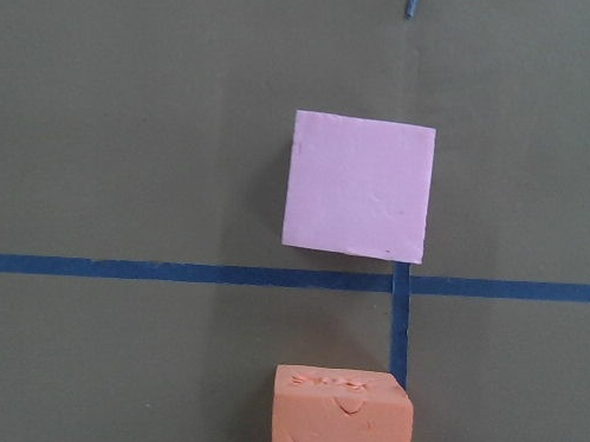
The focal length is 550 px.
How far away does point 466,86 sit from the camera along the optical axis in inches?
12.38

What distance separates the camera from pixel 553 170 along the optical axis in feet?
1.023

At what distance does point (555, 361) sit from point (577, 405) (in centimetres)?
2.8

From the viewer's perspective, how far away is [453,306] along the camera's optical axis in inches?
12.13

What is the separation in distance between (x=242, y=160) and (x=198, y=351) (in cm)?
11.0

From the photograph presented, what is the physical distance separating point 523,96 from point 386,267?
0.419 feet

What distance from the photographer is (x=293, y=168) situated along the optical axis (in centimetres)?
24.9

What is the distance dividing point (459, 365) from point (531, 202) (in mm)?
101

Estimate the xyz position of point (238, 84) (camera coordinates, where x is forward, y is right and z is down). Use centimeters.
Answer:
(31.5, -3.2, -7.8)

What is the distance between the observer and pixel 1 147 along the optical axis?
0.314 meters

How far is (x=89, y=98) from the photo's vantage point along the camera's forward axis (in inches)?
12.41

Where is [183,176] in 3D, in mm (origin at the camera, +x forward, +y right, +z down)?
(313, -63, -25)

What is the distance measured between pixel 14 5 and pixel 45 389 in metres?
0.218

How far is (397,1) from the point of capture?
31.7cm

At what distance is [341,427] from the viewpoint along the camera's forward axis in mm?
247

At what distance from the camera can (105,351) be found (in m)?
0.308

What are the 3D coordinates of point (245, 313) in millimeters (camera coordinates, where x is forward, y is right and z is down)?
(309, -28, 52)

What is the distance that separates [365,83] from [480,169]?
0.270 feet
